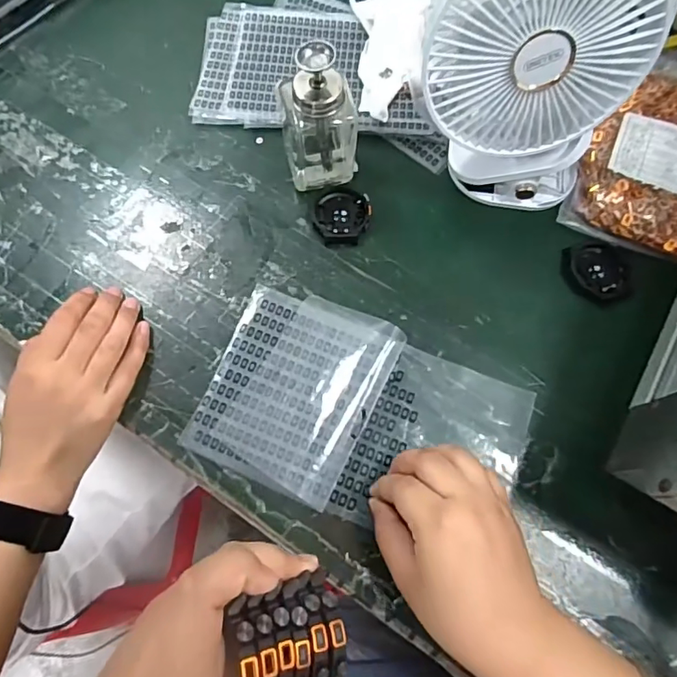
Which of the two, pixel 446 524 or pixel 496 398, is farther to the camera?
pixel 496 398

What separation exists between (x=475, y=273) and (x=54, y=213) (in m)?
0.36

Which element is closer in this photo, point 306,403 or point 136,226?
point 306,403

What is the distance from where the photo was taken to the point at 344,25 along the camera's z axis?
481 mm

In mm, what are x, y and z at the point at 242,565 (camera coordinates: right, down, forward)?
(-40, 94, 219)

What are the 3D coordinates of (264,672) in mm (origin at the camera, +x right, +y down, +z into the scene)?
(-32, 140, 224)

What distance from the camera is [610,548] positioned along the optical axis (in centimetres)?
35.6

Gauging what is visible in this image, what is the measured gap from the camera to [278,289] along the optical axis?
40.5cm

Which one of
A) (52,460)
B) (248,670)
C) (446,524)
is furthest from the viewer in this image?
(52,460)

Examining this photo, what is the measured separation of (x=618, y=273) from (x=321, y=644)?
0.35 metres

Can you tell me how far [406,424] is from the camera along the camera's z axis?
377mm

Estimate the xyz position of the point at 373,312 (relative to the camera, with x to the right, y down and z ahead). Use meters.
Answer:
(0.027, -0.021, 0.403)

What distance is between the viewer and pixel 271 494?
1.183 ft

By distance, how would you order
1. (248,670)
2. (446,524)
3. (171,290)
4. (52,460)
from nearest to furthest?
(248,670) → (446,524) → (52,460) → (171,290)

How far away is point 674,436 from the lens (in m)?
0.28

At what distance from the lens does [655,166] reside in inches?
16.53

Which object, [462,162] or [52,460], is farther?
[462,162]

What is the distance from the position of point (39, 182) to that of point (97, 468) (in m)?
0.27

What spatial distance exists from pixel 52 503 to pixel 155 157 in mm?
292

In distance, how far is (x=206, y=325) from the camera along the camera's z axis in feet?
1.30

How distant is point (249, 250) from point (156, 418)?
5.91 inches

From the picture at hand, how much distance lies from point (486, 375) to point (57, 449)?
1.015ft

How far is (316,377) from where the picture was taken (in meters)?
0.39
